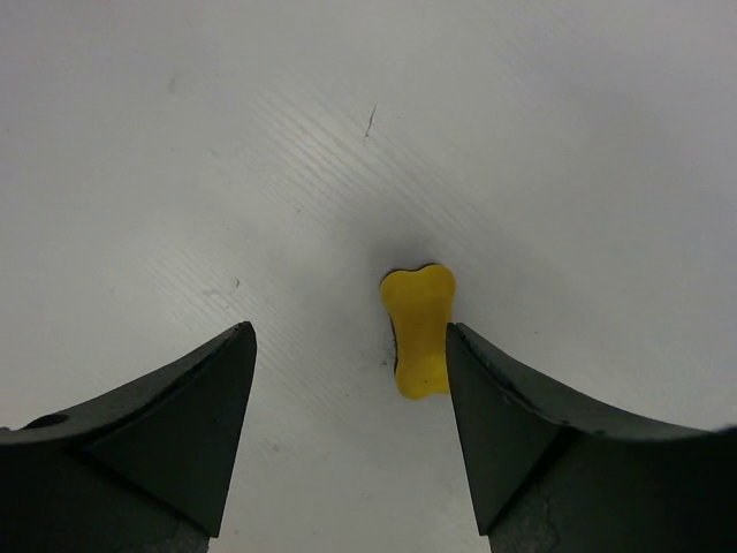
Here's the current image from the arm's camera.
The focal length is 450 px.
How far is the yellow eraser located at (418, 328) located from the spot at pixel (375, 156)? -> Around 96 mm.
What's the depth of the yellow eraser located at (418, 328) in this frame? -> Around 239 mm.
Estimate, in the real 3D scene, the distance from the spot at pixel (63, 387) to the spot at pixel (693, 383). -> Around 373 mm.
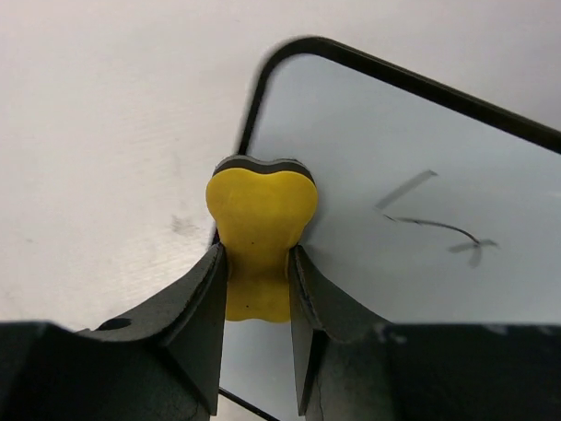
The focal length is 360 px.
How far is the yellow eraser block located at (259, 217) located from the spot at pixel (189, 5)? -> Around 235 mm.
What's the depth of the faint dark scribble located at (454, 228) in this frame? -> Around 137 mm.
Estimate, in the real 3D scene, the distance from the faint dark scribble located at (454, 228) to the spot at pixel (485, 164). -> Around 26 mm.
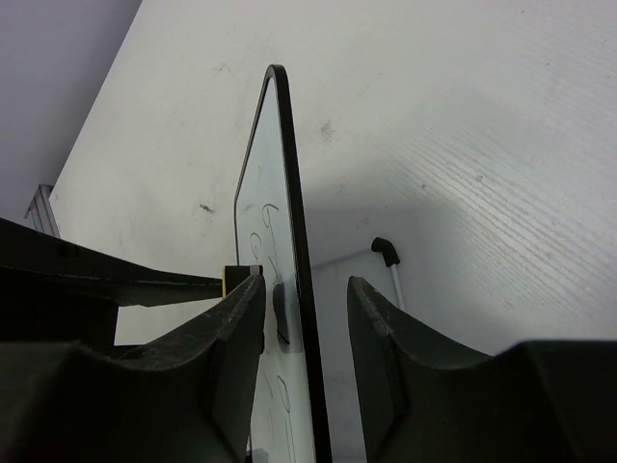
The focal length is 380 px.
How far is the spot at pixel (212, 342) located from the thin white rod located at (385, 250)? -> Around 217 mm.
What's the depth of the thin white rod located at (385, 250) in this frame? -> Around 282 mm.
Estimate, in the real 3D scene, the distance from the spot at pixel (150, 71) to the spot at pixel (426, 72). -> Around 435 mm.
